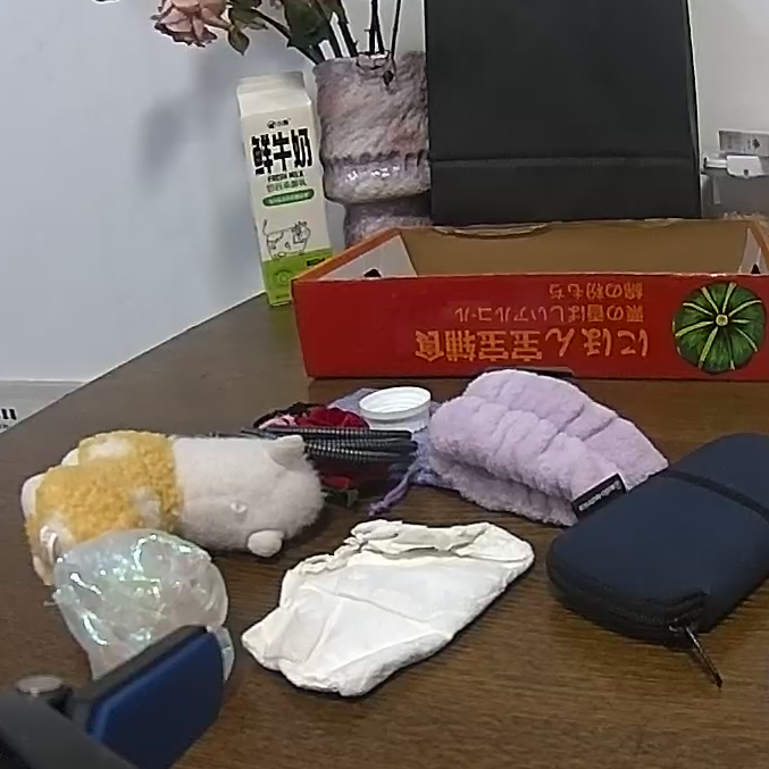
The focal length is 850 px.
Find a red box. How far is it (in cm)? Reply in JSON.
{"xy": [609, 300], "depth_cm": 52.5}
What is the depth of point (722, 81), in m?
0.788
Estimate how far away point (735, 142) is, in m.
0.738
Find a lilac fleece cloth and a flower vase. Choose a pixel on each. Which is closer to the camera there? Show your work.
Lilac fleece cloth: at (520, 443), depth: about 36.2 cm
Flower vase: at (369, 100), depth: about 77.3 cm
Comparison: 36.2 < 77.3
Closer to the camera: lilac fleece cloth
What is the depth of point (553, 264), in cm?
75.3
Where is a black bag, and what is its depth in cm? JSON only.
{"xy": [558, 59], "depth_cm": 72.4}
